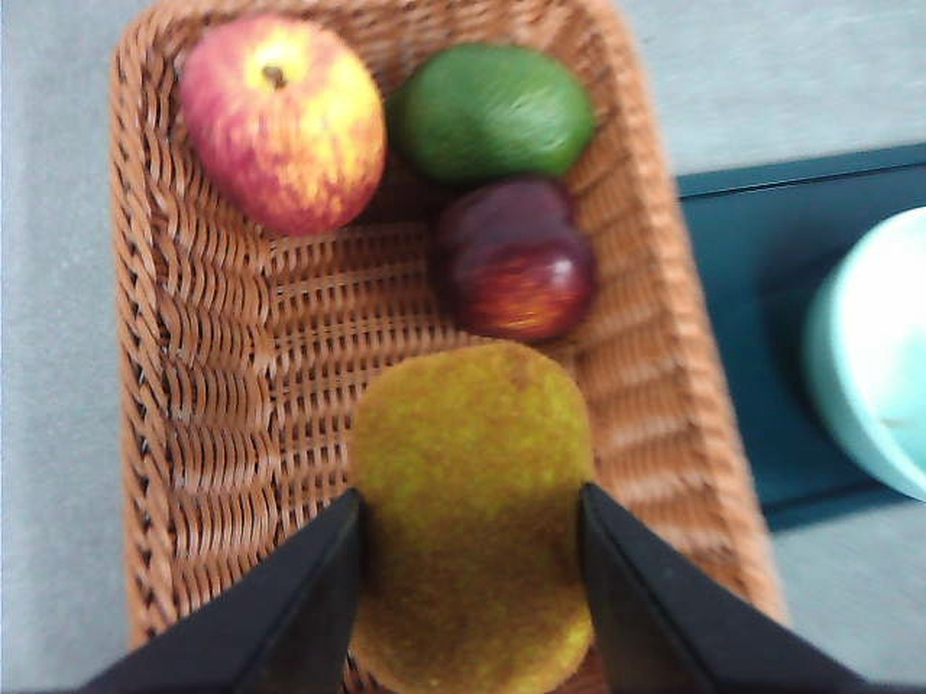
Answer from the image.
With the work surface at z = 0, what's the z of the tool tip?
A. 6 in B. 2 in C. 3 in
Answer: A
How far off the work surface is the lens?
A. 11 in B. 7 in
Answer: A
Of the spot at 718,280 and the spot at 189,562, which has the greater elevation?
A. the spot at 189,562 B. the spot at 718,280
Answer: A
